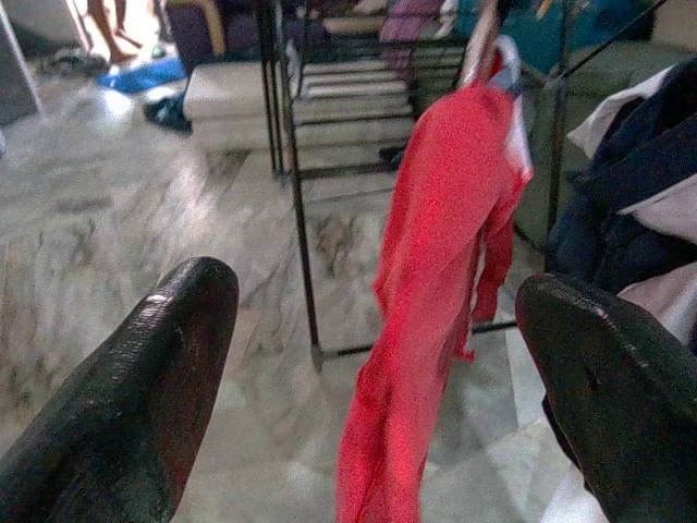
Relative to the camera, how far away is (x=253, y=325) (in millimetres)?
984

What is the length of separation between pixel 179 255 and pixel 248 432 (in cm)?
54.7

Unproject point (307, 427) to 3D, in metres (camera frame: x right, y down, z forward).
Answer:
(-0.084, 0.306, 0.817)

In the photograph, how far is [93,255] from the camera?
45.36 inches

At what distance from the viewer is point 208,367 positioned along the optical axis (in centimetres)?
8.2

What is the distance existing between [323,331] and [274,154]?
1.948 ft

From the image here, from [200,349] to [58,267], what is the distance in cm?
126.9

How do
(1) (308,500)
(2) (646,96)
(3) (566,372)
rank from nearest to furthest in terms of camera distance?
1. (3) (566,372)
2. (2) (646,96)
3. (1) (308,500)

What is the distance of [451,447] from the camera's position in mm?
788

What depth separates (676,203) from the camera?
31.0cm

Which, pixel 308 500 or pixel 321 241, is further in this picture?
pixel 321 241

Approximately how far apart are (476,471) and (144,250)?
3.142ft

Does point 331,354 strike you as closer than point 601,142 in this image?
No

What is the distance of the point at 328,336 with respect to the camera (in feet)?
3.16

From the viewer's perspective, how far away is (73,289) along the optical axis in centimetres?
106.2

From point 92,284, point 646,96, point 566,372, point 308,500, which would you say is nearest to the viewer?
point 566,372

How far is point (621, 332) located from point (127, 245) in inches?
50.65

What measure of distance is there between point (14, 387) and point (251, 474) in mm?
527

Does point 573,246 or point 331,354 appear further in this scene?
point 331,354

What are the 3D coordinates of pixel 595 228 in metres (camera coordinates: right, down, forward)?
(0.224, -0.032, 0.405)

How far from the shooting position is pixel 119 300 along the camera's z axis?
1.04 metres

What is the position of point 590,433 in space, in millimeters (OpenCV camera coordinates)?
(41, 29, 75)

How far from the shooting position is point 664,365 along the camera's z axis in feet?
0.20
